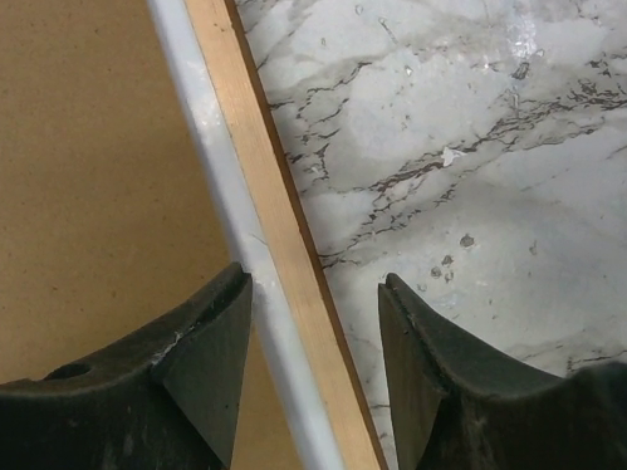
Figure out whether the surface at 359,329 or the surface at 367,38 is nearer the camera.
the surface at 367,38
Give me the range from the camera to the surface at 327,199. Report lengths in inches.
8.4 inches
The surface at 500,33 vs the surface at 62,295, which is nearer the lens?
the surface at 500,33
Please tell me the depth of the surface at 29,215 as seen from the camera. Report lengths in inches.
8.8 inches
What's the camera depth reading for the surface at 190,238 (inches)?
8.6 inches
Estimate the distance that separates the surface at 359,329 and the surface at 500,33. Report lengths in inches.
5.5 inches
